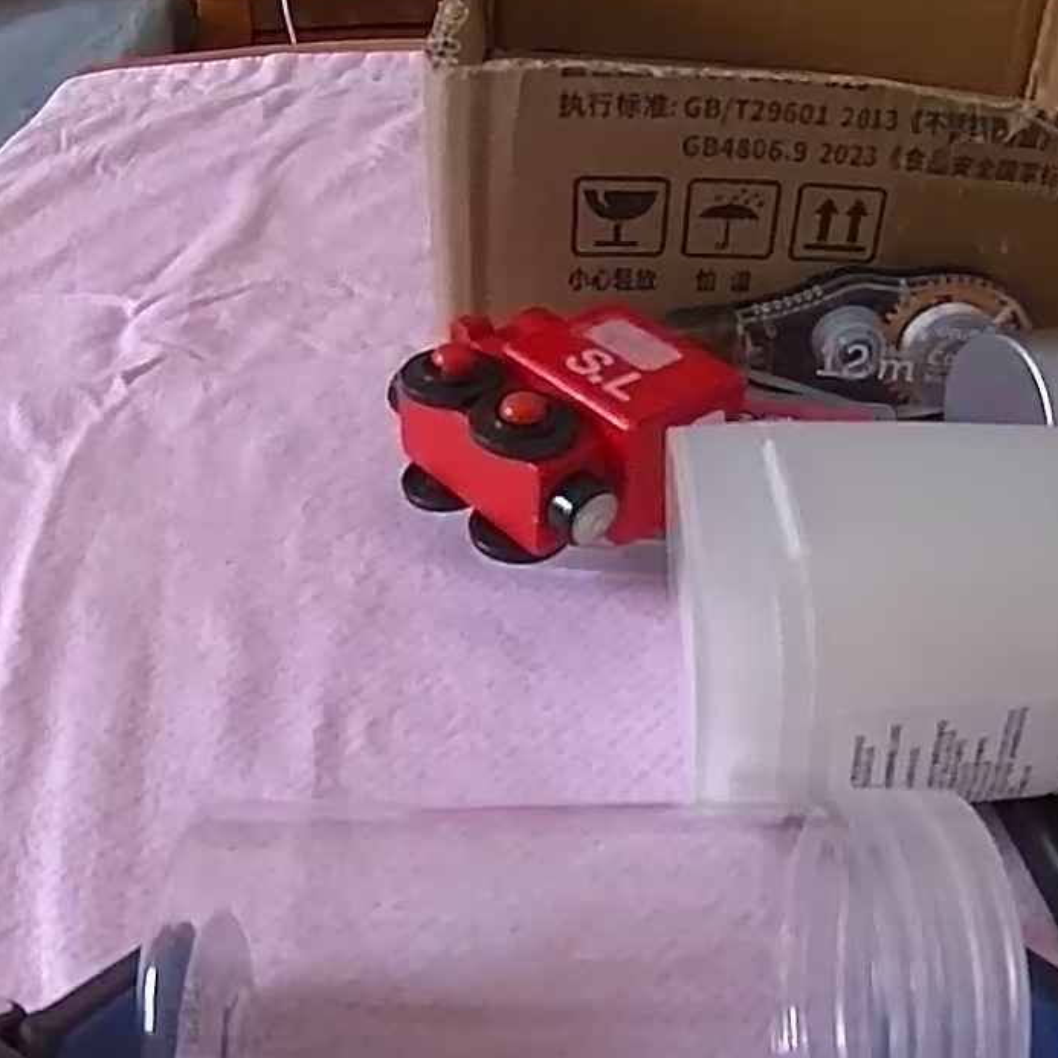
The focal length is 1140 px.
In the image, the pink cloth at <83, 562> is, relative to the red toy train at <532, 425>, on the left.
Since the white container at <973, 611> won't move, the cardboard box at <660, 115> must go to the right in the image to meet it.
Toward the red toy train, the cardboard box at <660, 115> must move in the image in this vertical direction: down.
The vertical direction in the picture that takes the pink cloth at <83, 562> to the cardboard box at <660, 115> is up.
